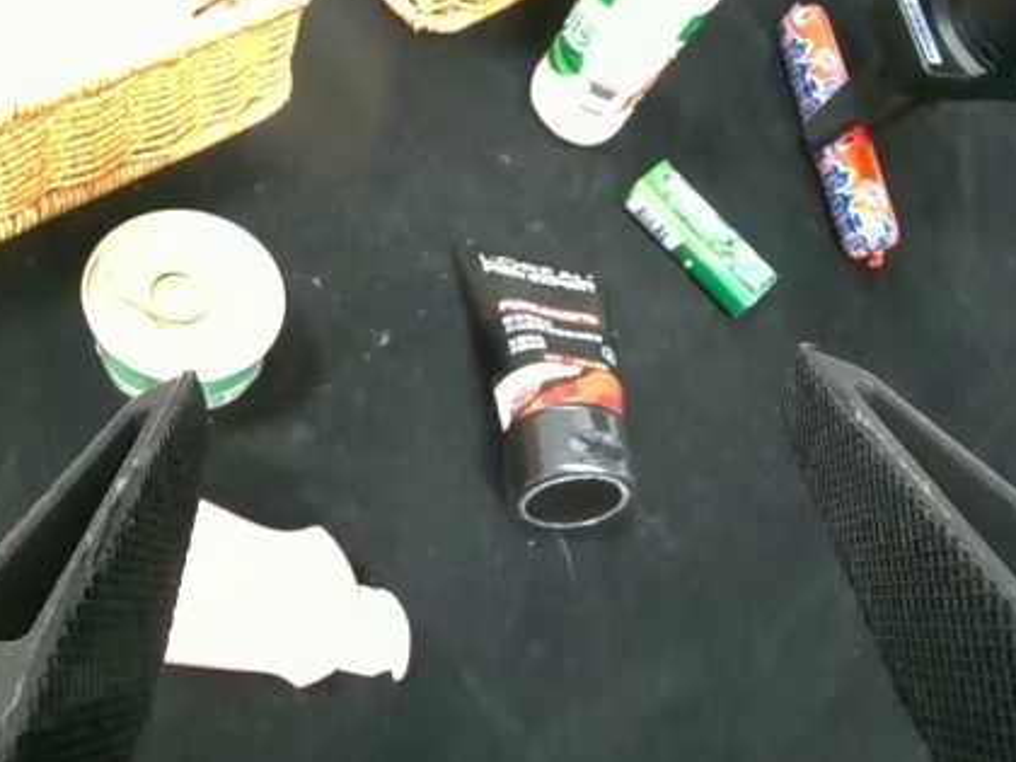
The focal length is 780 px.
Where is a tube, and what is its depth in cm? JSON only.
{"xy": [540, 308], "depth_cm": 32.1}
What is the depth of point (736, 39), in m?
0.468
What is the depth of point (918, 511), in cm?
9.4
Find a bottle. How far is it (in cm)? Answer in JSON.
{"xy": [279, 618], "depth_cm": 24.3}
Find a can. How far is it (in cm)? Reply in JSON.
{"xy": [182, 279], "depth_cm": 26.7}
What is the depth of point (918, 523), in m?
0.094
